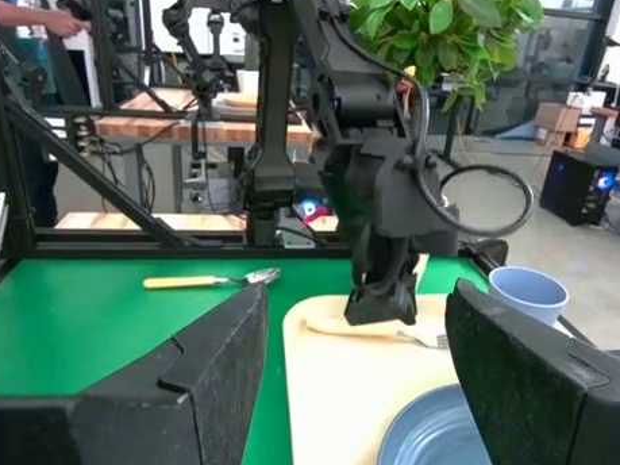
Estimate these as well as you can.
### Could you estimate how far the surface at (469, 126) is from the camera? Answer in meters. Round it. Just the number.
4.9

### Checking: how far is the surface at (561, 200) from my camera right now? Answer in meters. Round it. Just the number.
3.2

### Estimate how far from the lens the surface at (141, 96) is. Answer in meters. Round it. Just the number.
1.8

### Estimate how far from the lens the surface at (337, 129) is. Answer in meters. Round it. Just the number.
0.4

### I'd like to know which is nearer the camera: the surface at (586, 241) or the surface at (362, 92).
surface at (362, 92)

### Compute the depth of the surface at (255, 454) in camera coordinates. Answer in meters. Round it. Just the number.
0.4

